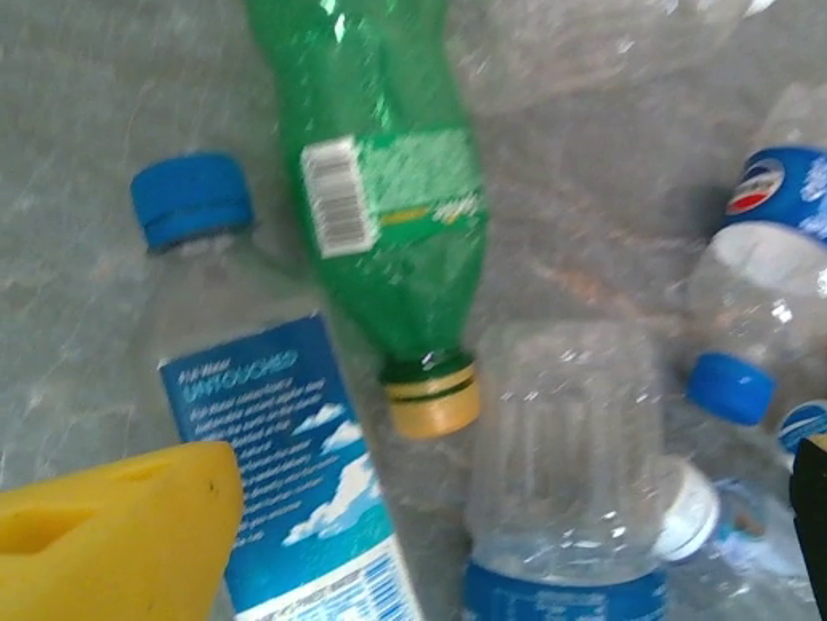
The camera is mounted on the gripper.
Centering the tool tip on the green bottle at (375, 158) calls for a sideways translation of 3.9 centimetres left.
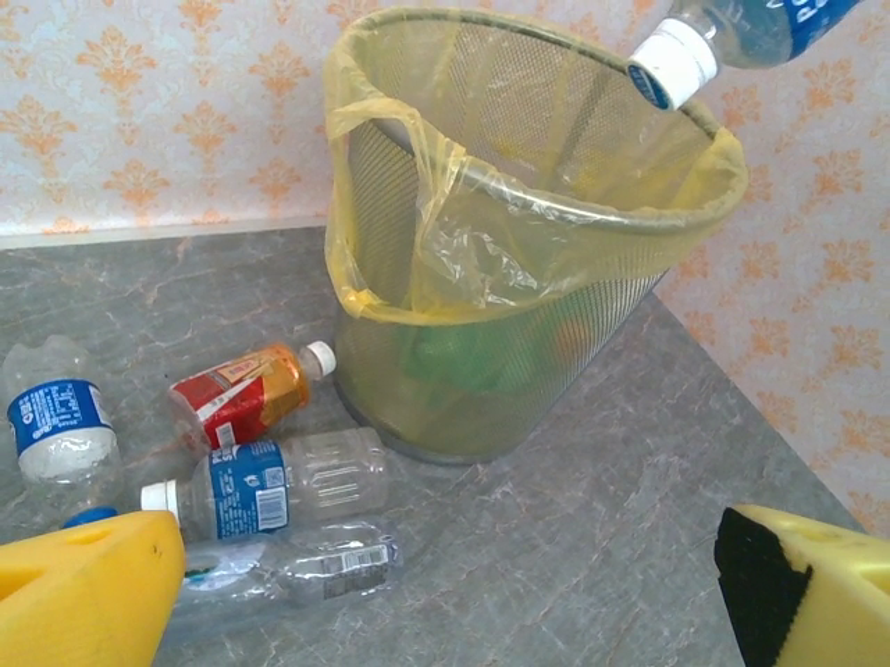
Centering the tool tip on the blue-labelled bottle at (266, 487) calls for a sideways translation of 11.7 centimetres left.
